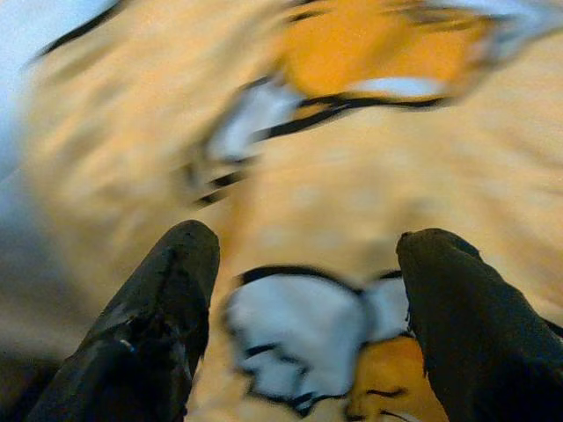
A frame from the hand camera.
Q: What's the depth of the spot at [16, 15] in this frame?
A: approximately 10.5 inches
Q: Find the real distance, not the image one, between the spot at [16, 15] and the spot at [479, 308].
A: approximately 13.6 inches
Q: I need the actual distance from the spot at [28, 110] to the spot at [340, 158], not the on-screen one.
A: approximately 9.1 inches
